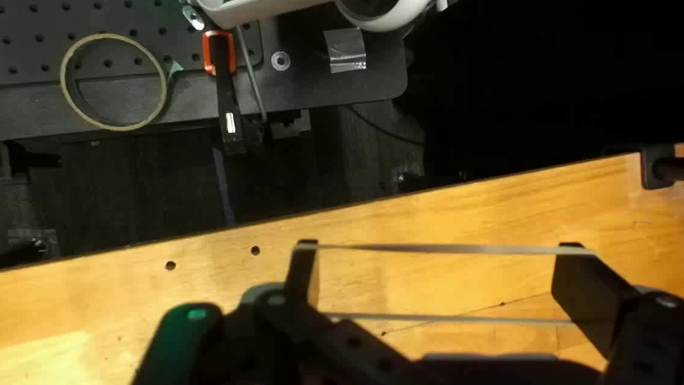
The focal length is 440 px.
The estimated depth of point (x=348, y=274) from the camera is 46.6 centimeters.
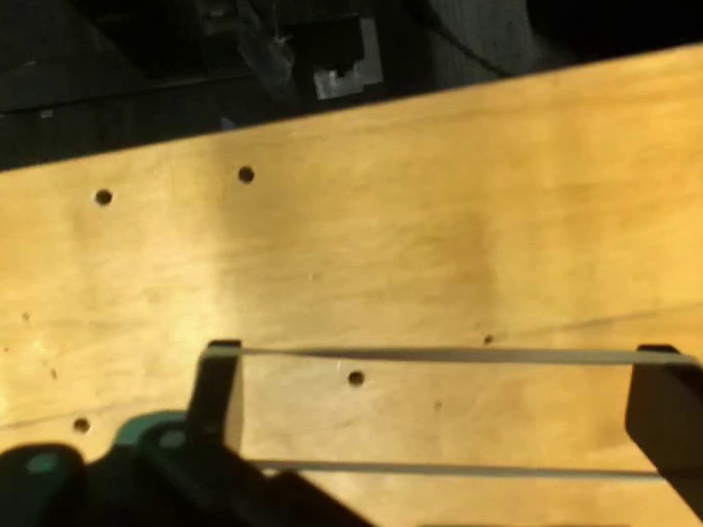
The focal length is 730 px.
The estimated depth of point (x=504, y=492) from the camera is 43.4 centimeters.
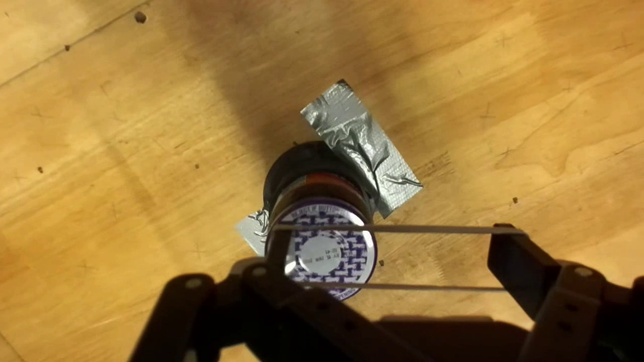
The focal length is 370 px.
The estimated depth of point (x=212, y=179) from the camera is 34.4 centimeters.
